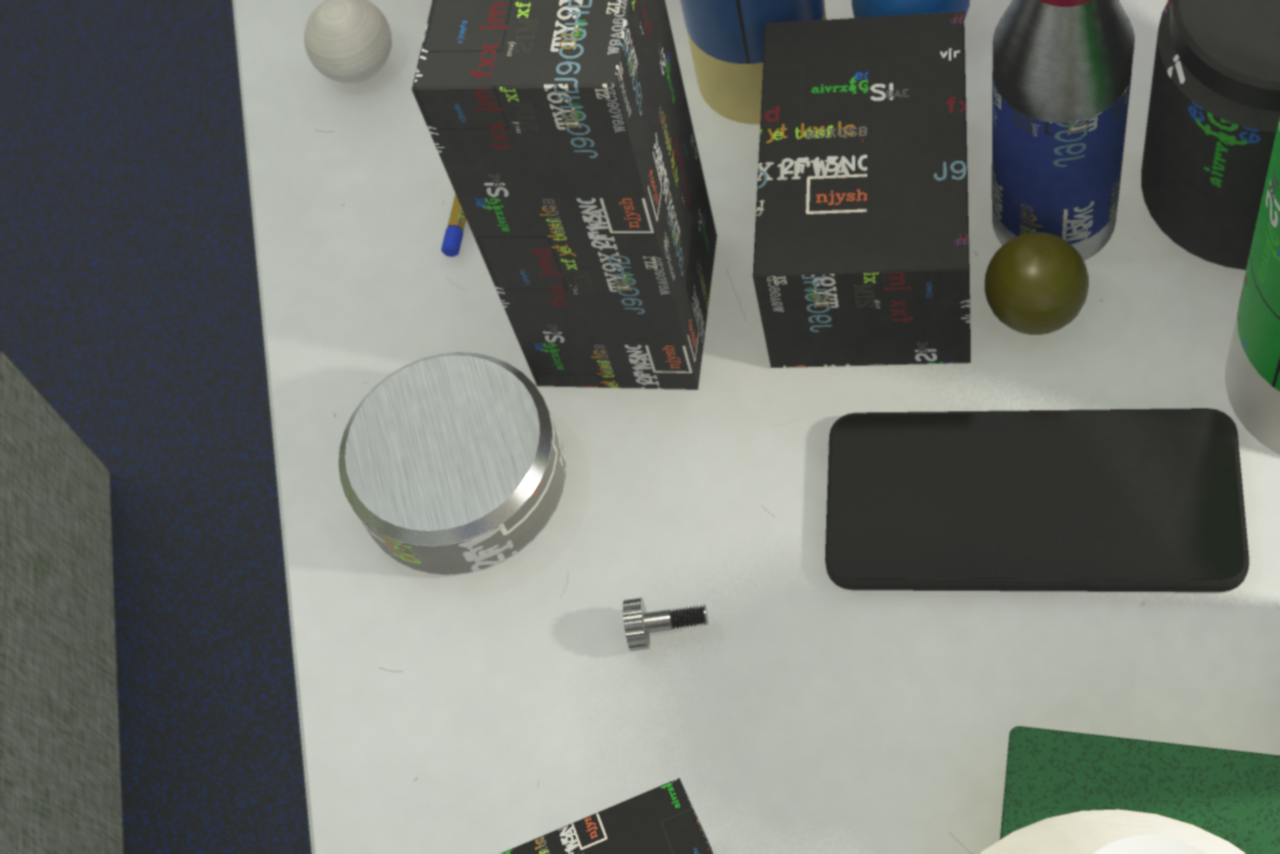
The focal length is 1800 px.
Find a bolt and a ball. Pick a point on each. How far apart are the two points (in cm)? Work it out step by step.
Bolt: pixel (656, 621), depth ≈ 66.3 cm
Ball: pixel (1036, 283), depth ≈ 68.0 cm
Difference across the image ≈ 19.1 cm
Depth difference = 68.0 − 66.3 = 1.7 cm
Total distance = √(difference across the image² + depth difference²) = √(19.1² + 1.7²) = 19.2 cm
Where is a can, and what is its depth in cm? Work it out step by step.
Position in the image: (453, 463)
Opposite edges: (404, 366), (501, 561)
Span in pixels = √((501 − 404)² + (561 − 366)²) = 218 px
Physical span ≈ 8.8 cm
Depth = focal length × physical span ÷ span in pixels = 1800 × 8.8 ÷ 218 = 72.7 cm
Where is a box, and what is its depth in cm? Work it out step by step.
Position in the image: (864, 192)
Opposite edges: (856, 18), (863, 365)
Span in pixels = √((863 − 856)² + (365 − 18)²) = 347 px
Physical span ≈ 13.8 cm
Depth = focal length × physical span ÷ span in pixels = 1800 × 13.8 ÷ 347 = 71.6 cm
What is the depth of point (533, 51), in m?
0.575
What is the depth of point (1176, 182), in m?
0.685
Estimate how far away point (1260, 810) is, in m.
0.572
